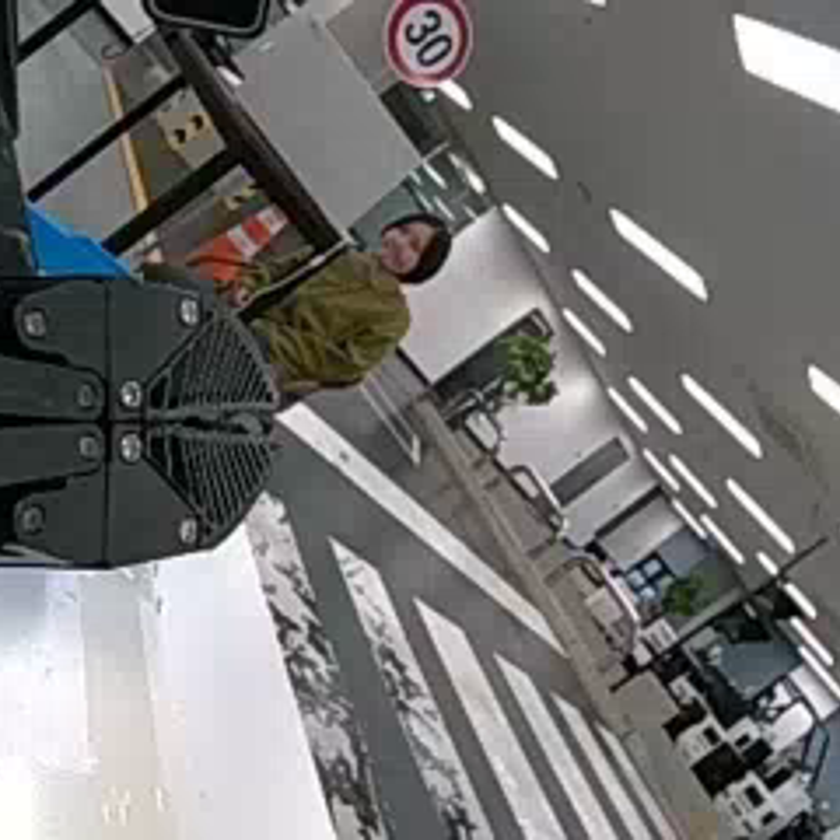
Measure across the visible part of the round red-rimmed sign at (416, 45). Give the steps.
Real span ≈ 41.0 cm
Opposite edges: (386, 45), (470, 45)
Span in the image = 470 − 386 = 84 px
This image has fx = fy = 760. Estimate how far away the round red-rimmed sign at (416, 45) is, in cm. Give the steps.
Distance from the camera = focal length × real span / span in the image = 760 × 41.0 / 84 = 371.0 cm
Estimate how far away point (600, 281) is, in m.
7.633
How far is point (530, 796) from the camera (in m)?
3.471
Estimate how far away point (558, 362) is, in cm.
813.4
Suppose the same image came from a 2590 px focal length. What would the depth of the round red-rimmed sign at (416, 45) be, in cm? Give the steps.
Distance from the camera = focal length × real span / span in the image = 2590 × 41.0 / 84 = 1264.2 cm
